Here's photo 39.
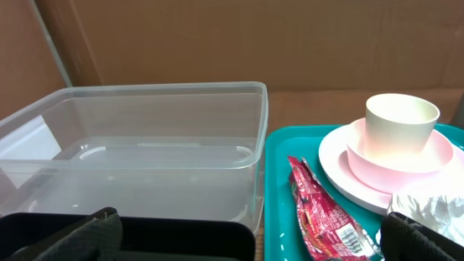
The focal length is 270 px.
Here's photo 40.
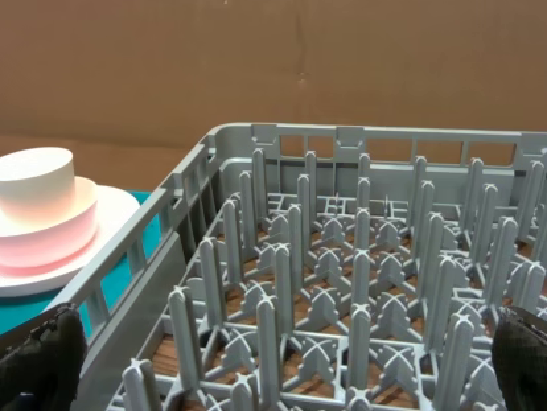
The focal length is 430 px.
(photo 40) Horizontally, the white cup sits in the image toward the left.
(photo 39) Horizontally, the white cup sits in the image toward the right.
